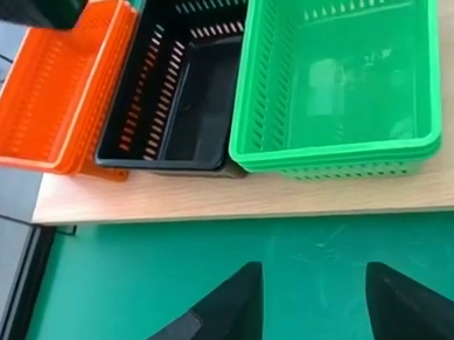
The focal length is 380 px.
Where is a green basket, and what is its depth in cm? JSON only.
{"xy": [339, 105], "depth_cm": 27.4}
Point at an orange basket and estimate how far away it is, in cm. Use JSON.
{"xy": [42, 129], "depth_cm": 36.3}
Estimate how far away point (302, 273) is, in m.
0.301
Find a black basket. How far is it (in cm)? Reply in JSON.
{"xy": [167, 130], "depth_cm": 33.9}
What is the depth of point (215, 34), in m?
0.337
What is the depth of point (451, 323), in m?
0.067
